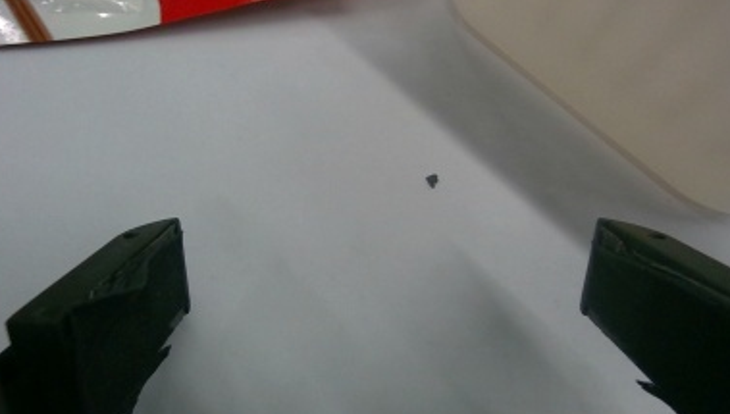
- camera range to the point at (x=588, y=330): 0.13 m
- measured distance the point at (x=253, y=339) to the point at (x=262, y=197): 0.04 m
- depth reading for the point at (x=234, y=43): 0.15 m
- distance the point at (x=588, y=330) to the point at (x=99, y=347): 0.13 m
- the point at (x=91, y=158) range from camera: 0.13 m
